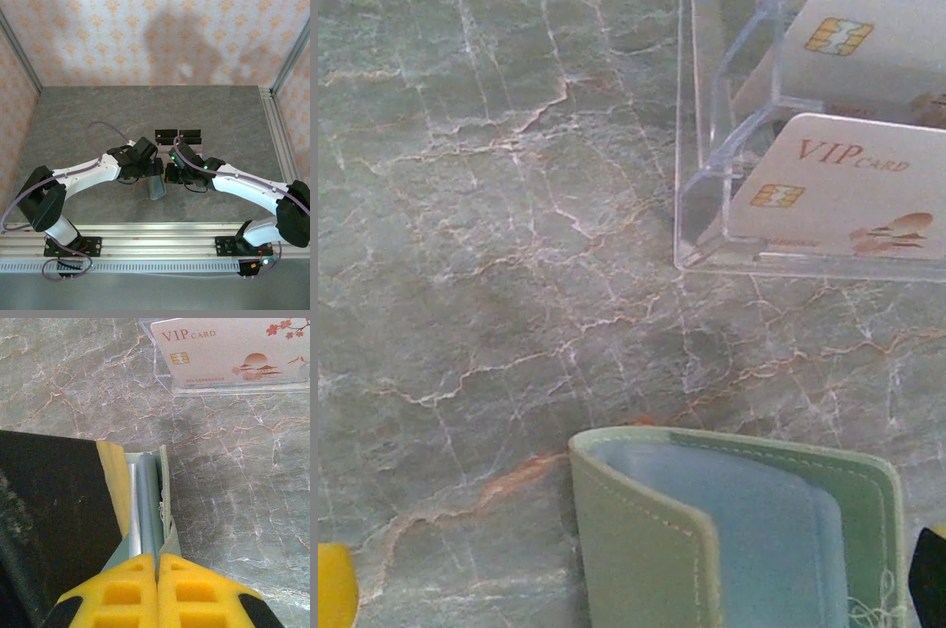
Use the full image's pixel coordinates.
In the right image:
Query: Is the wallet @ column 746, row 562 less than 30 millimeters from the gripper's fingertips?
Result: No
